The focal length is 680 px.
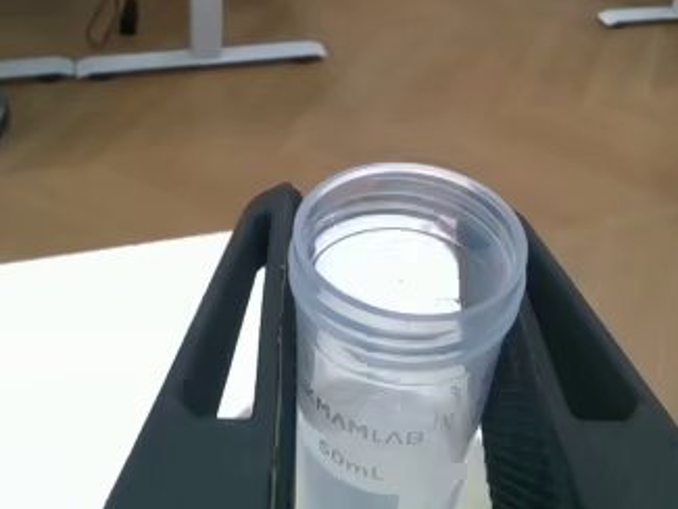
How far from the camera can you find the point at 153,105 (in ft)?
4.864

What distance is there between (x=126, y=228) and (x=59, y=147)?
0.274m

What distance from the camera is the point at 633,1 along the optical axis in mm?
2110

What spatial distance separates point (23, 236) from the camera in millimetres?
1198

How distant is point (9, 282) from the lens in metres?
0.280

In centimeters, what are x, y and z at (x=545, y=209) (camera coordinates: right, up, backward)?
(43.0, 9.4, -141.7)

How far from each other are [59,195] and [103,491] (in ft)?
3.783

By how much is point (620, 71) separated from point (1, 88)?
5.071 ft

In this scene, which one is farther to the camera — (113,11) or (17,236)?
(113,11)

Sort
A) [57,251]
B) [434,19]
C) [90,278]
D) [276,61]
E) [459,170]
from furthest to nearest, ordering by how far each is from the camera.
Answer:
1. [434,19]
2. [276,61]
3. [459,170]
4. [57,251]
5. [90,278]

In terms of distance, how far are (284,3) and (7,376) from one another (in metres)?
1.745

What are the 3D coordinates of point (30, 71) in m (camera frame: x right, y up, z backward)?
(-0.688, 0.406, -1.485)

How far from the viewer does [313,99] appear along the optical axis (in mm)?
1573

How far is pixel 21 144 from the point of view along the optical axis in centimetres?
135.2

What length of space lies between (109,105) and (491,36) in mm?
1039

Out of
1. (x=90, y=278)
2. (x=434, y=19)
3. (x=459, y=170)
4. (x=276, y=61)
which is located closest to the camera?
(x=90, y=278)

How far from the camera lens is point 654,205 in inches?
58.06

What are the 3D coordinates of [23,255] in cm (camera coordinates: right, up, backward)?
(-54.9, -0.2, -116.7)

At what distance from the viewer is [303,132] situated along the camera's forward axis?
1.487 m

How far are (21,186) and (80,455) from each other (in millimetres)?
1179

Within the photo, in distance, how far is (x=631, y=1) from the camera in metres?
2.108

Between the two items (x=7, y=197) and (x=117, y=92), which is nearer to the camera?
(x=7, y=197)

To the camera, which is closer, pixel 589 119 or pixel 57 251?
pixel 57 251
